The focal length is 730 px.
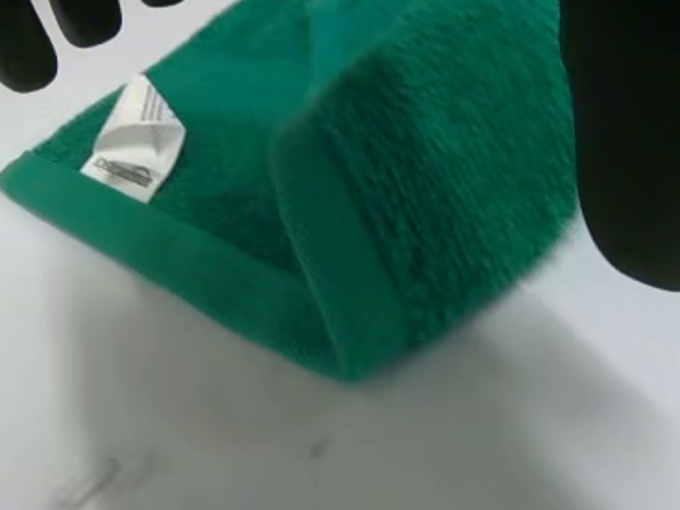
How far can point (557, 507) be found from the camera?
0.16m

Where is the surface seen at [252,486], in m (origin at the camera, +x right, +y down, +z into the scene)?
(-0.022, 0.057, 0.183)

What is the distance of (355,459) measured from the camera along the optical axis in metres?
0.18

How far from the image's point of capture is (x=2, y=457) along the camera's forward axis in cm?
21.6

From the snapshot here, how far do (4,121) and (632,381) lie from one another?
35.4 centimetres

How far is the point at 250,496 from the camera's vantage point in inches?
7.15

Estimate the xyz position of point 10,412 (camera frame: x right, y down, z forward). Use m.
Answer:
(-0.106, 0.051, 0.228)

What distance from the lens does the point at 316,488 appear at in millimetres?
178

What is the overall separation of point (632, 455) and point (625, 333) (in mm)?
34

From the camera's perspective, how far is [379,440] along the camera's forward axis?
0.18 meters

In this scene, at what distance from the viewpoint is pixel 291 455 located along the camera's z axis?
18.6 cm

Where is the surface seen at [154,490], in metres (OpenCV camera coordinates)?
(-0.049, 0.061, 0.191)

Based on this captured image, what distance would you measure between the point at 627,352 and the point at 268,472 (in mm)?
93

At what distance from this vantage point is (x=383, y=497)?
172 mm

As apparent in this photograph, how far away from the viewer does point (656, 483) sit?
0.527 feet

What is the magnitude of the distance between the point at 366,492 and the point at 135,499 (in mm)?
62
